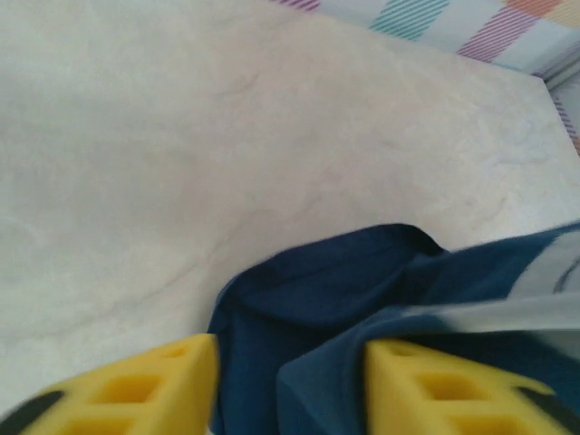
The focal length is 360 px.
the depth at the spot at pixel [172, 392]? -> 63 millimetres
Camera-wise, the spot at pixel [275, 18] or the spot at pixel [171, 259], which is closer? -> the spot at pixel [171, 259]
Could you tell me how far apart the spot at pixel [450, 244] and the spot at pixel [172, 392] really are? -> 379 millimetres
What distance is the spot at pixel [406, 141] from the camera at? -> 417 millimetres
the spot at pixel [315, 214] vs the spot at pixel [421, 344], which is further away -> the spot at pixel [315, 214]
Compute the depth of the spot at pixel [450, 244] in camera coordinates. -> 385 millimetres
